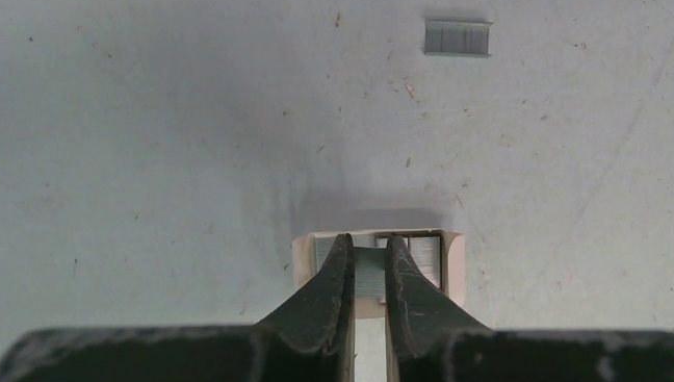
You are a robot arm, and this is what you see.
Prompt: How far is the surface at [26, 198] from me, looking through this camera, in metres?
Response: Seen from the camera, the surface at [26, 198] lies at a depth of 0.185 metres.

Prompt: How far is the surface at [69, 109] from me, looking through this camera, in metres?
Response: Seen from the camera, the surface at [69, 109] lies at a depth of 0.183 metres.

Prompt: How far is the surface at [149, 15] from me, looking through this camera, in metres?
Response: Seen from the camera, the surface at [149, 15] lies at a depth of 0.179 metres.

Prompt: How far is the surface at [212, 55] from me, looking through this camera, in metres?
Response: Seen from the camera, the surface at [212, 55] lies at a depth of 0.180 metres.

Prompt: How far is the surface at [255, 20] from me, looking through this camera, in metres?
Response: Seen from the camera, the surface at [255, 20] lies at a depth of 0.178 metres.

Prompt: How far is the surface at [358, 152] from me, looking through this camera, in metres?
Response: Seen from the camera, the surface at [358, 152] lies at a depth of 0.181 metres.

